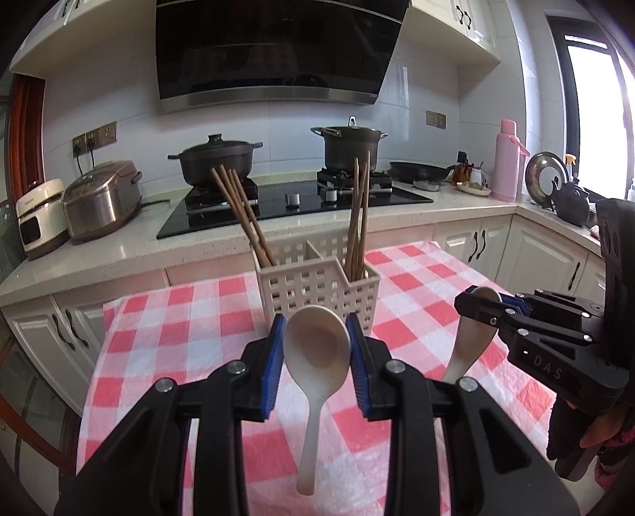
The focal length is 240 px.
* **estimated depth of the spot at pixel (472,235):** 0.80 meters
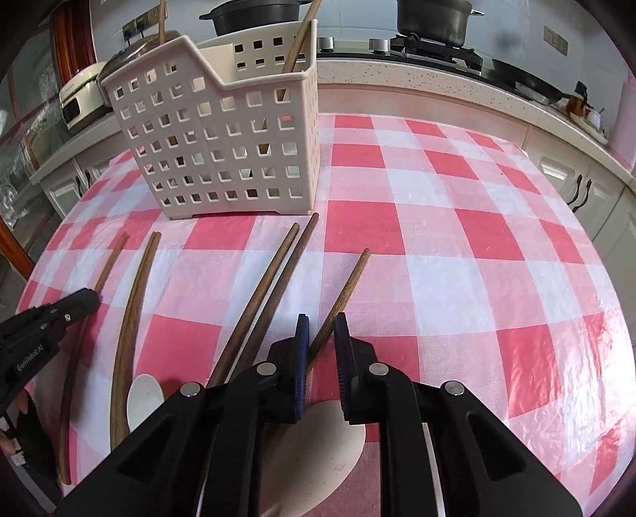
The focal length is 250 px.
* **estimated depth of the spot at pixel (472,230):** 0.17 meters
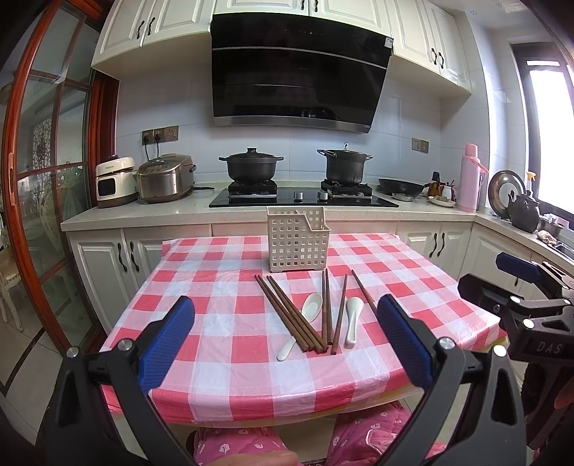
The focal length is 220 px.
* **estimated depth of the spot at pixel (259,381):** 0.25 meters
